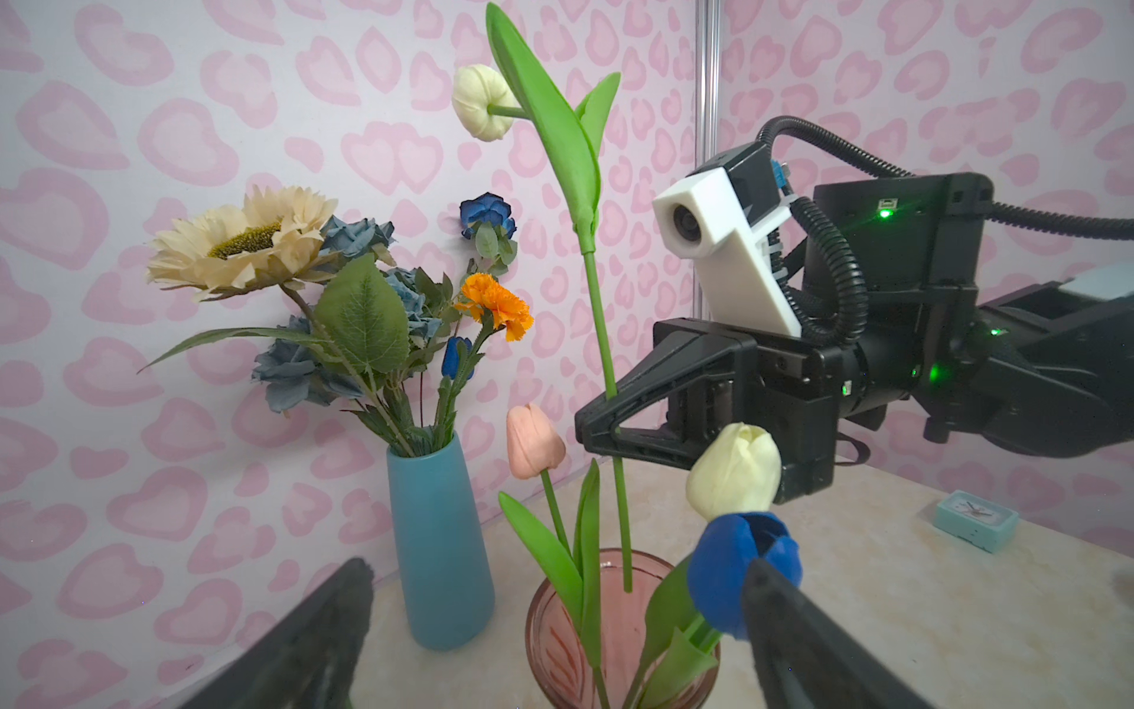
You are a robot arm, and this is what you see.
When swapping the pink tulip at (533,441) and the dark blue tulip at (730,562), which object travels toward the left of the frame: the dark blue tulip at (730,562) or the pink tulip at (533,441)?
The dark blue tulip

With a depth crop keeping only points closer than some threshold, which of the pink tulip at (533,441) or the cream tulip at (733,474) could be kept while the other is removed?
The cream tulip

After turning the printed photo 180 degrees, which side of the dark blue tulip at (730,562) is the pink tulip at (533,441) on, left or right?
Right

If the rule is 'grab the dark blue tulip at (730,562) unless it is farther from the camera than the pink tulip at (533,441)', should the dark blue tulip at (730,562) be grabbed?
Yes

